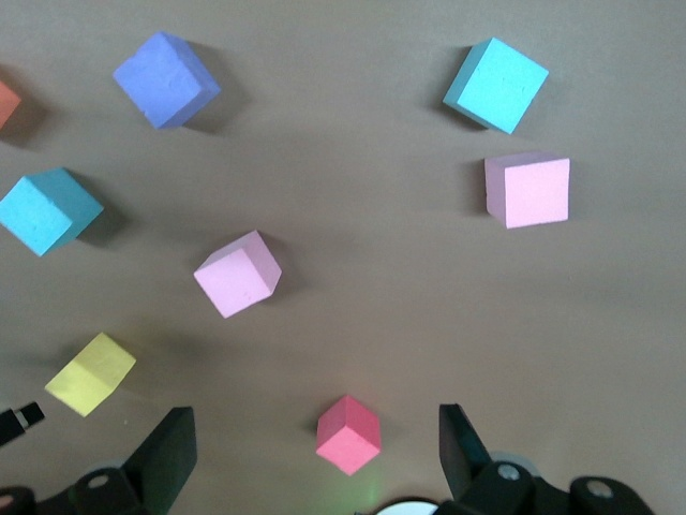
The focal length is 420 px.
With the pink block at (239, 276) and the blue block at (165, 79) compared, the object at the greater distance from the fingertips is the blue block.
to get centred horizontally in the frame, the pink cube at (527, 185) needs to go left.
The gripper backs away from the turquoise block at (46, 209) by moving to the right.
Vertical direction of the blue block at (165, 79) from the pink cube at (527, 185) in the frame: up
Looking at the image, the turquoise block at (46, 209) is positioned relative to the blue block at (165, 79) in this vertical direction: down.
